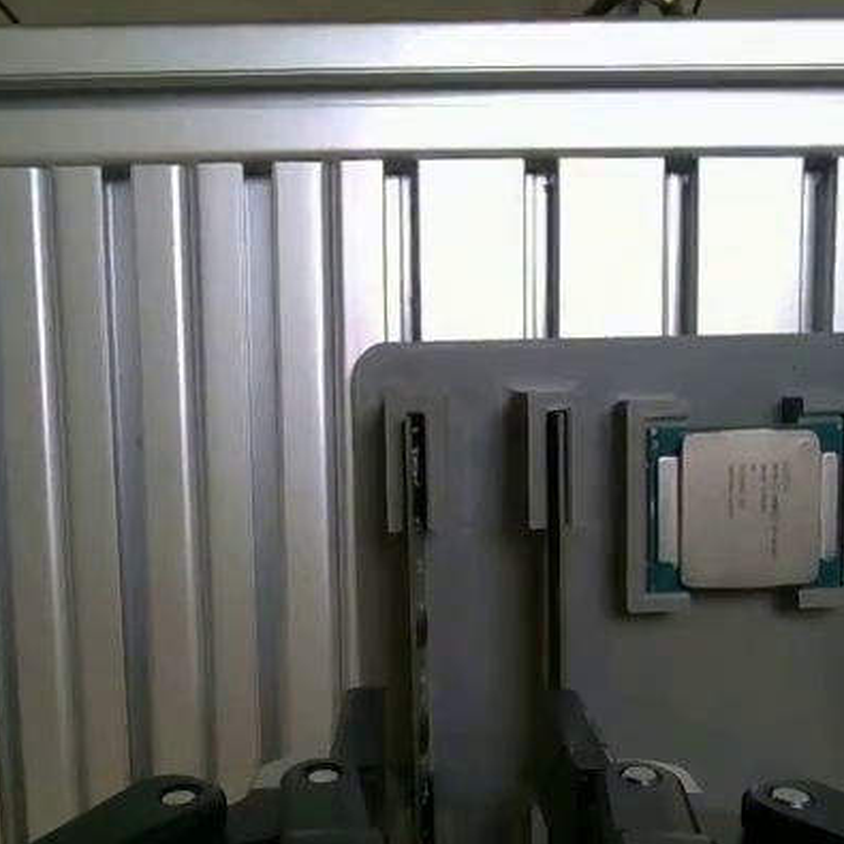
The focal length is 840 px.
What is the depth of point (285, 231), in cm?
24.1
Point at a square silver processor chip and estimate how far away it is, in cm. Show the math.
Position in the image: (748, 483)
Edge pixels: (751, 430), (751, 586)
Size in the image = 586 - 430 = 156 px
Physical size ≈ 4.2 cm
Distance from the camera = focal length × physical size / size in the image = 840 × 4.2 / 156 = 22.6 cm
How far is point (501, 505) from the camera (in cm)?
23.7
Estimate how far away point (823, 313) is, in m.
0.24
